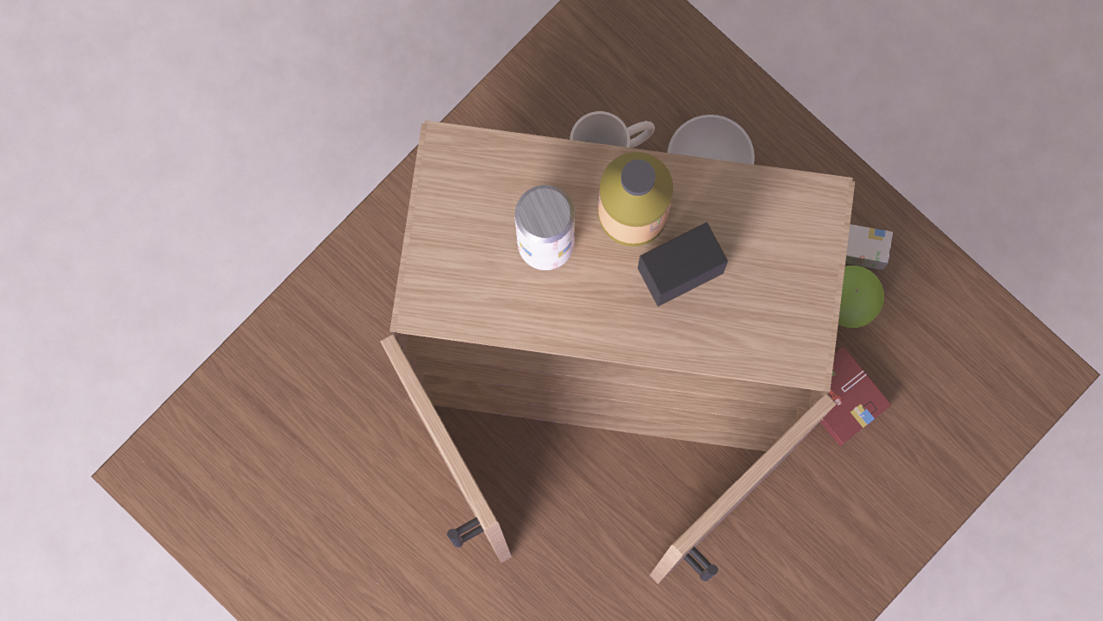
The distance from the camera to the can at (545, 227) is 6.5 feet.
The camera is separated from the box at (851, 398) by 8.5 feet.
Ranking the spot at pixel (737, 159) and the bottle at (634, 198) by depth, the farther comes out as the spot at pixel (737, 159).
The image puts the spot at pixel (706, 417) at a depth of 8.1 feet.
